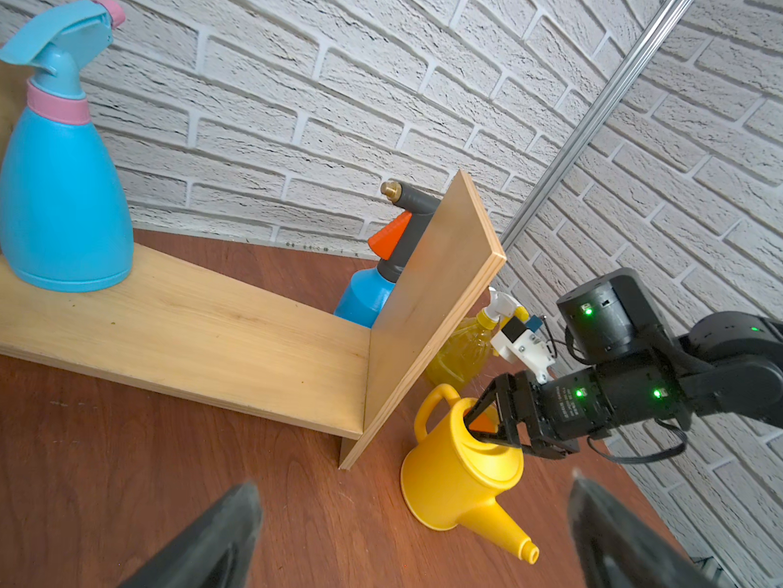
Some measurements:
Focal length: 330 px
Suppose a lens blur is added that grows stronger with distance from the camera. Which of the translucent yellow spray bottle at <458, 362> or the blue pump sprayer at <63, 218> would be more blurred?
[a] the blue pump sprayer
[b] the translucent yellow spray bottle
b
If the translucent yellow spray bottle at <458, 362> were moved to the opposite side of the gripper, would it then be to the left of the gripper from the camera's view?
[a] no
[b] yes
b
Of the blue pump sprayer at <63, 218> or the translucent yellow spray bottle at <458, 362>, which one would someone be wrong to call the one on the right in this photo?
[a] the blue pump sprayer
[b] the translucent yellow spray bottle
a
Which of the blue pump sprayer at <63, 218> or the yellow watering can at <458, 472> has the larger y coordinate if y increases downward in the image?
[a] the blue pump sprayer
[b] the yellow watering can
b
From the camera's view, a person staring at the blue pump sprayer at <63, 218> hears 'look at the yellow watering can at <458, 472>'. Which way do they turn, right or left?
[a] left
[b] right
b
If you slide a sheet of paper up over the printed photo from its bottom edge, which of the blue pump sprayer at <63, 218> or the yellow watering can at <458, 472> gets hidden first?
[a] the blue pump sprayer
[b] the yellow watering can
b
